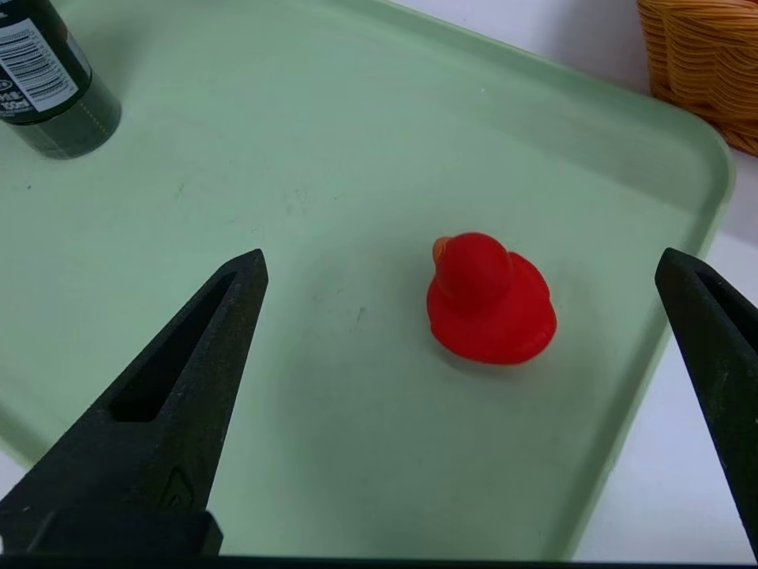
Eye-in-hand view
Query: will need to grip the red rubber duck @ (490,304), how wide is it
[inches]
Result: That'd be about 1.8 inches.
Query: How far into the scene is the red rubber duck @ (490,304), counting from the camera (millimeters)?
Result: The depth is 178 millimeters.
